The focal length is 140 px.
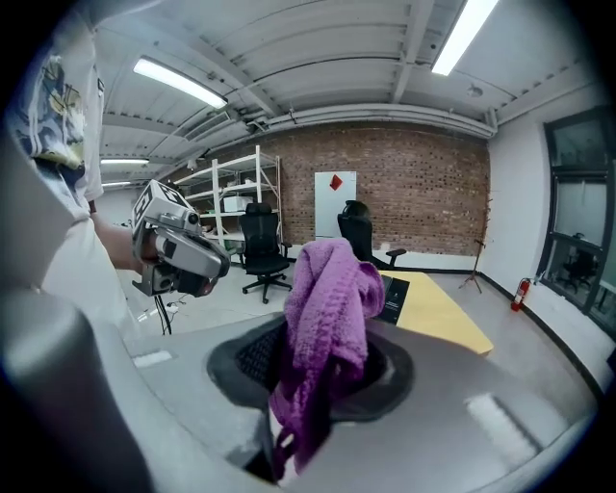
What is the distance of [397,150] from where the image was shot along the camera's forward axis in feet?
6.00

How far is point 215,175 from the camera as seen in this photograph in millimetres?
2110

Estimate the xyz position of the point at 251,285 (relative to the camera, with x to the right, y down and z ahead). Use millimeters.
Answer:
(-785, 542, 1770)

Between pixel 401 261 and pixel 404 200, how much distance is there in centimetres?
100.7

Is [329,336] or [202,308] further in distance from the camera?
[202,308]

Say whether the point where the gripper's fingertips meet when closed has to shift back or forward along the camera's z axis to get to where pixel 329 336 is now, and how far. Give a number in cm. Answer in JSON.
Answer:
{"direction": "back", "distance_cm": 4.4}

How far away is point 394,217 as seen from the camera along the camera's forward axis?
2110 mm

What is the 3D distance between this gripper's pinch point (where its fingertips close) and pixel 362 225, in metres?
1.12

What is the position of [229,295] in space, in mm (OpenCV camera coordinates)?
(-1097, 682, 1721)

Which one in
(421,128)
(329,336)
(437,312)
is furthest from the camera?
(421,128)

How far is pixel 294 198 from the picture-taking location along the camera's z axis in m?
2.50

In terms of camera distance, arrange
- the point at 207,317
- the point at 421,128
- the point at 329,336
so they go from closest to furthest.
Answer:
1. the point at 329,336
2. the point at 207,317
3. the point at 421,128

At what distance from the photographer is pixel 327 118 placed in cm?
179.1

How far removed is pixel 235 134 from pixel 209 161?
1.21 m

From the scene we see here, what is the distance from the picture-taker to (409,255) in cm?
217.2

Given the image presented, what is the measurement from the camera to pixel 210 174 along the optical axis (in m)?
2.47

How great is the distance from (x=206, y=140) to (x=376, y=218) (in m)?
3.60

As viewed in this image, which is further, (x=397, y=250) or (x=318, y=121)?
(x=318, y=121)

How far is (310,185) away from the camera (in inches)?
92.92

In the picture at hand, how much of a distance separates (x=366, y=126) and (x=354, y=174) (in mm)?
1125

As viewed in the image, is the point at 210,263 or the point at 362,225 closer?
the point at 210,263

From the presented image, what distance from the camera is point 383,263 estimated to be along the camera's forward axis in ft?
4.94

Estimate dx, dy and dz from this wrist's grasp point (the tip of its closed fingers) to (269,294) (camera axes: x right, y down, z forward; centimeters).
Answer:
(-55.0, 59.9, 167.7)

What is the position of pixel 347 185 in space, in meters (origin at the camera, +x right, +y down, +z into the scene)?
(0.432, -0.705, 1.649)

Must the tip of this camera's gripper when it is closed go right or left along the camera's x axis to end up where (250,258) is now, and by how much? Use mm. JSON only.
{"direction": "left", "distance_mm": 777}

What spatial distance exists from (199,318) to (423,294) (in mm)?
1991

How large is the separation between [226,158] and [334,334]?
375.4 cm
